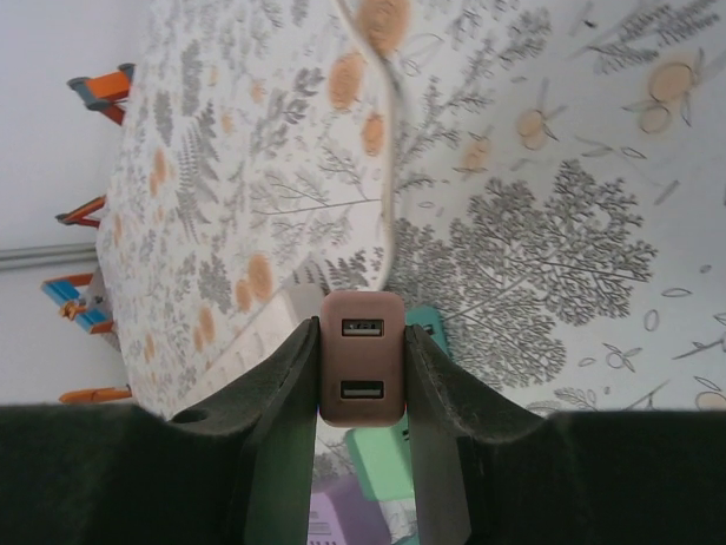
farther from lens, the surface at [708, 111] or the surface at [444, 44]: surface at [444, 44]
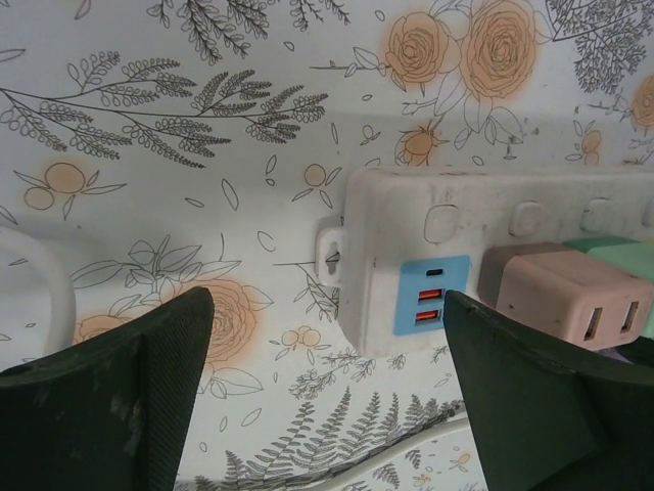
farther from lens, the surface at [330, 287] or the surface at [467, 476]: surface at [467, 476]
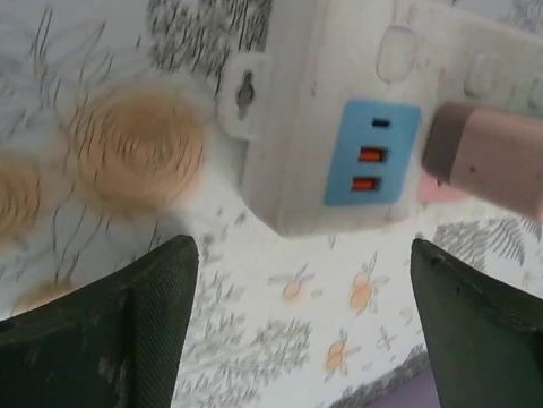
farther from lens, the surface at [371, 258] or the surface at [339, 200]: surface at [371, 258]
